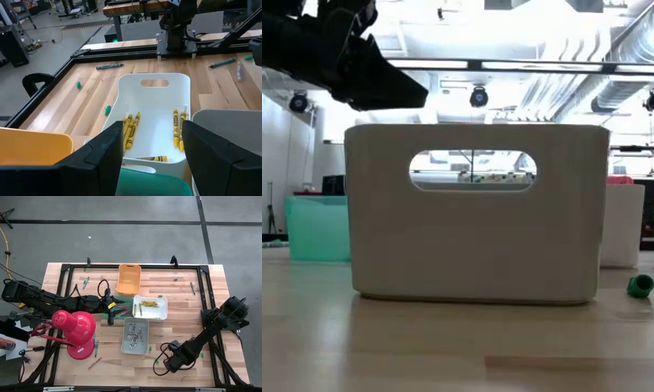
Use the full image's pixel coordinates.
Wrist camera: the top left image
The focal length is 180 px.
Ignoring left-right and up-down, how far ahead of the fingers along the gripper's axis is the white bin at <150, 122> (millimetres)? Still 228 millimetres.
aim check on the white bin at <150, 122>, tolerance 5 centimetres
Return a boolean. false
